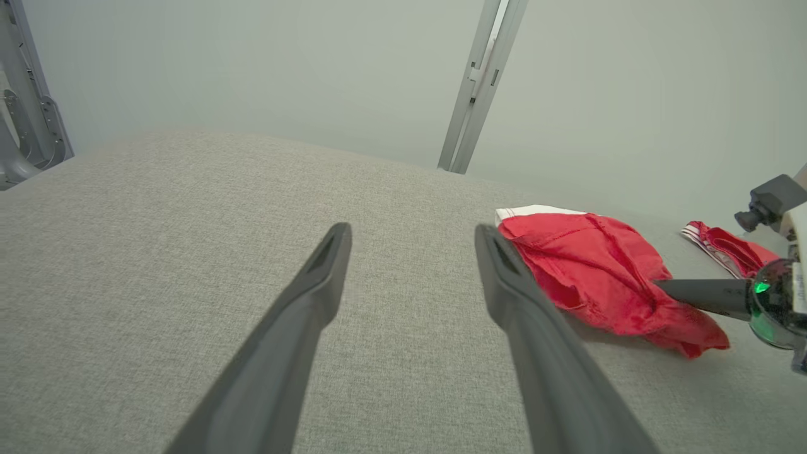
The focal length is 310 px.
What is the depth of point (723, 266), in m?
0.420
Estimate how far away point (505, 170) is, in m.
0.813
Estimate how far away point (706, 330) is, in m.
0.235
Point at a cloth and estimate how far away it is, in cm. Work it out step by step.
Pixel: (741, 256)
Edges: (719, 263), (734, 235)
Size in pixels = √((734 - 719)² + (263 - 235)²) = 32 px
Actual size ≈ 4.6 cm
Depth = focal length × actual size / size in pixels = 310 × 4.6 / 32 = 44.6 cm
